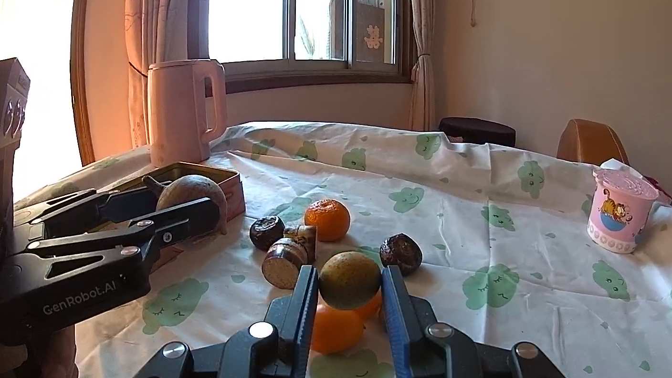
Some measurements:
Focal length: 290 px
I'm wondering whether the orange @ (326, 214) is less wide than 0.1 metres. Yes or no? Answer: Yes
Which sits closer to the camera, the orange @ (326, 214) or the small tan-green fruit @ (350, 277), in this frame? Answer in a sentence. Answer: Of the orange @ (326, 214) and the small tan-green fruit @ (350, 277), nearest the camera position is the small tan-green fruit.
